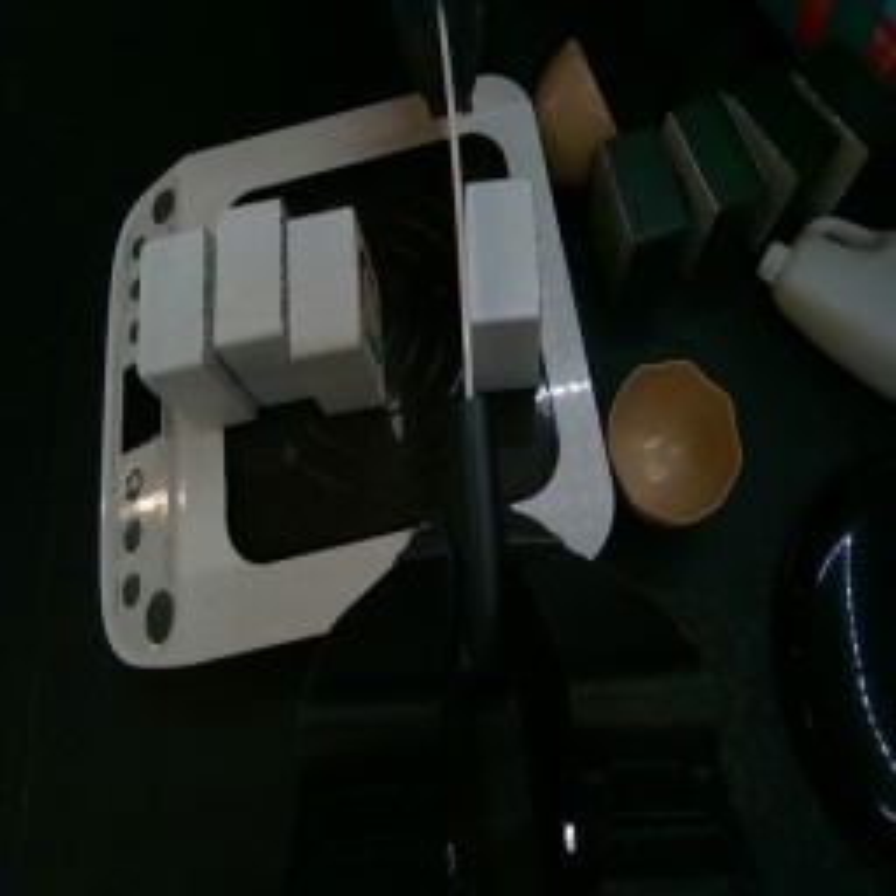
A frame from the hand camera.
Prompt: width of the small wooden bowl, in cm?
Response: 4.2

